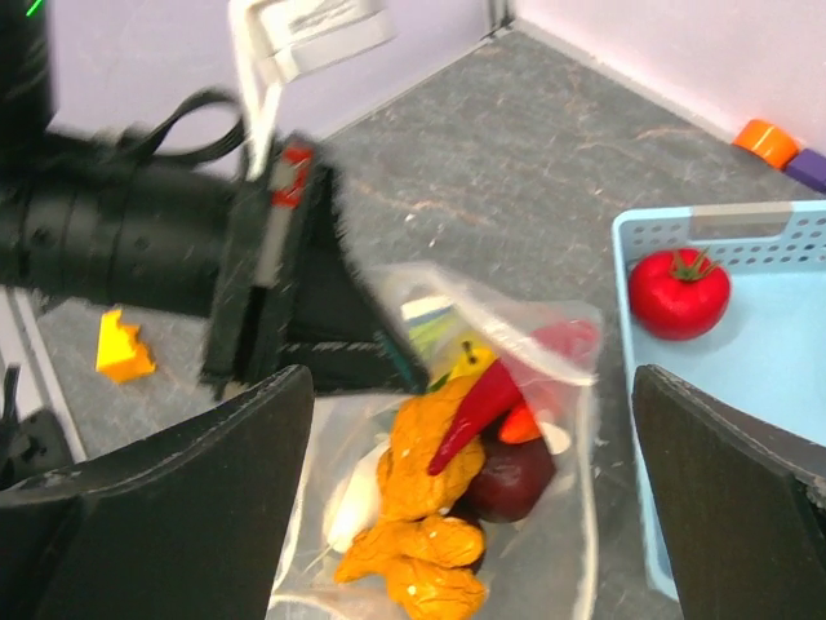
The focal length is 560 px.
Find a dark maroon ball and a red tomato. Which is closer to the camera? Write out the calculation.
Dark maroon ball: pixel (511, 477), depth ≈ 31.4 cm
Red tomato: pixel (680, 292), depth ≈ 44.4 cm
Depths: 31.4 < 44.4
Closer: dark maroon ball
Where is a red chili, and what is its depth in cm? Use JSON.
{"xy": [483, 404], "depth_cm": 29.5}
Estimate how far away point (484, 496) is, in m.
0.317
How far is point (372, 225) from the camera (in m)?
0.613
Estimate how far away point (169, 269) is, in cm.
18.8
